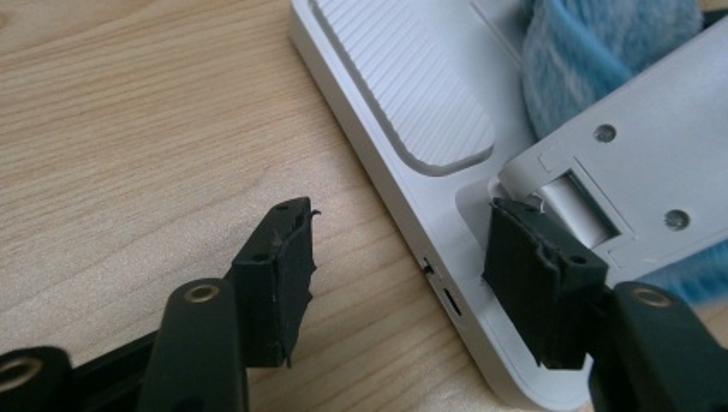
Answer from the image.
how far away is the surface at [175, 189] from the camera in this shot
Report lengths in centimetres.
Roughly 11.6 cm from the viewpoint.
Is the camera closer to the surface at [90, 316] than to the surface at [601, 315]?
no
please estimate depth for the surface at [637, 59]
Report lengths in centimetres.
Somewhere near 11.0 cm.
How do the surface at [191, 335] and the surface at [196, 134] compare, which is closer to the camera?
That's the surface at [191, 335].
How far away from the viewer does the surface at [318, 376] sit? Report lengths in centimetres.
The camera is 10.2 cm from the surface at [318, 376].
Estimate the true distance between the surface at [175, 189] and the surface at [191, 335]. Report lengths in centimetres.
Just about 7.3 cm.
